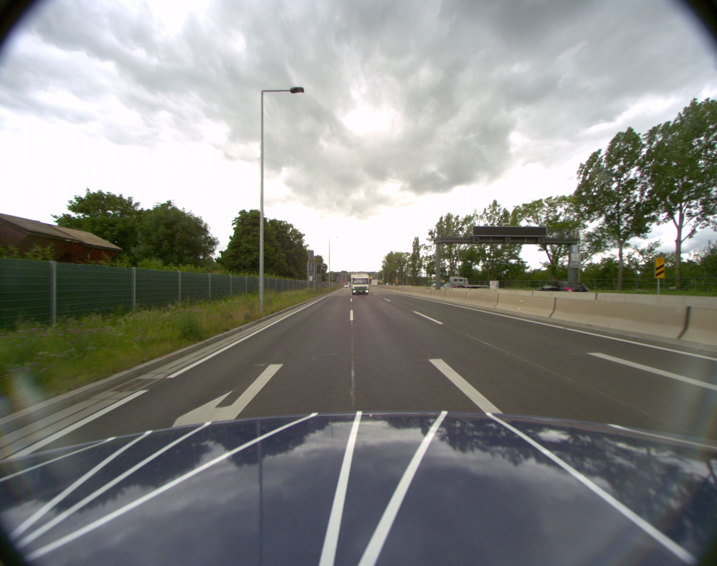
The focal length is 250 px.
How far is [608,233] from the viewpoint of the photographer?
34.0 m

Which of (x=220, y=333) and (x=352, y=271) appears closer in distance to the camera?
(x=220, y=333)

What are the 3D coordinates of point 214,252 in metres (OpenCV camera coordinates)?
(-14.16, -3.24, 24.53)

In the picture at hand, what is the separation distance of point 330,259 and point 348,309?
37.2 meters

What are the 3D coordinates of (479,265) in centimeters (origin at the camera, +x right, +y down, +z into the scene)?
(2726, -459, 5738)

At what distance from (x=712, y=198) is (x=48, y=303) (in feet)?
144

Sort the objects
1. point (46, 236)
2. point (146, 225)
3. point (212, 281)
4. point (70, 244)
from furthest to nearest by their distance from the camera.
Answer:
point (146, 225) → point (212, 281) → point (70, 244) → point (46, 236)

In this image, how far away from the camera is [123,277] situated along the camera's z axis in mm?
9078

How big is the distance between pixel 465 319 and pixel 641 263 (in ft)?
114

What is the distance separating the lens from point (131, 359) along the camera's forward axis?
5.34 meters

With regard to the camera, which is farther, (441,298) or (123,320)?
(441,298)

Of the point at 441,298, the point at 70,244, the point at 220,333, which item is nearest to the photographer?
the point at 220,333

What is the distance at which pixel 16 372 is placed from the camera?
399cm

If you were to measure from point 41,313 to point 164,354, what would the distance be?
432 centimetres

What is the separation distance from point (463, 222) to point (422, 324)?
6346cm

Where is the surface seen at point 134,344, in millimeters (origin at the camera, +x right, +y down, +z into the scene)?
(-5174, 1349, 5769)

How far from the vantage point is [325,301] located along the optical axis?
2467cm

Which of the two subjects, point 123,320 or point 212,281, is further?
point 212,281

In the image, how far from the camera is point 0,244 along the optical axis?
27.9ft

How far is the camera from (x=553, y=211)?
3489 cm

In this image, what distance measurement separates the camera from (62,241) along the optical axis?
964 cm

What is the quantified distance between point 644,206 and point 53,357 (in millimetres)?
42071

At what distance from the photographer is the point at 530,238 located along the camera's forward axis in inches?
992
